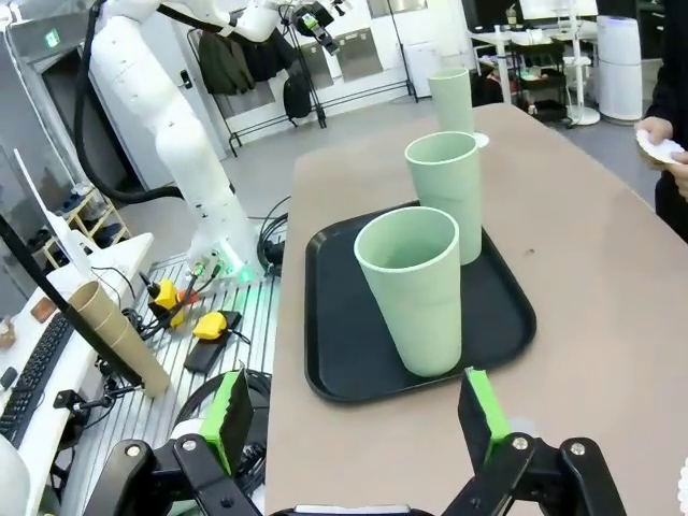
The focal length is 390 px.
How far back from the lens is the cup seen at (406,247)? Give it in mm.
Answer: 362 mm
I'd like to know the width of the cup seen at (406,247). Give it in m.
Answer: 0.073 m
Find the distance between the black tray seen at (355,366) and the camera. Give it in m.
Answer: 0.429 m
